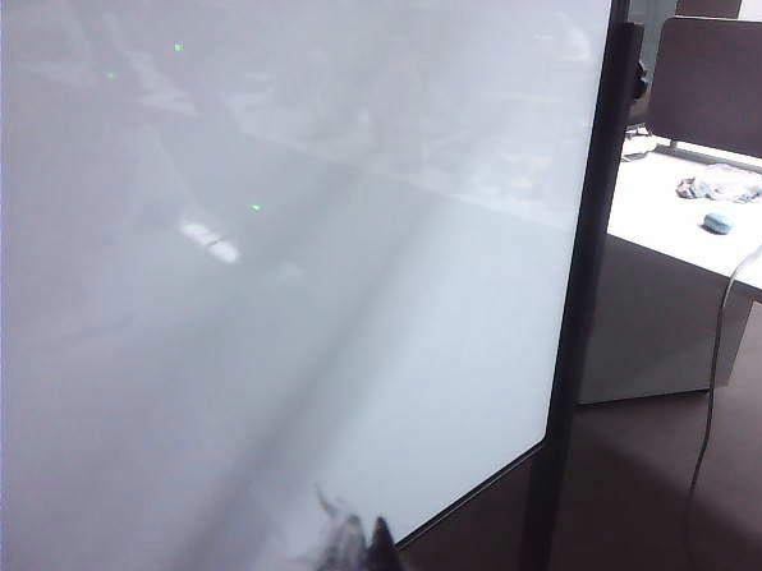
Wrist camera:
How far in front of the end effector tip, along its axis, is the whiteboard near (290, 216)? Measure in inches. Tell me briefly.
=> It's 11.2 inches.
Left or right: which way must the jaws travel to line up with the whiteboard near (290, 216)? Tell me briefly.
=> Left, as far as I can tell.
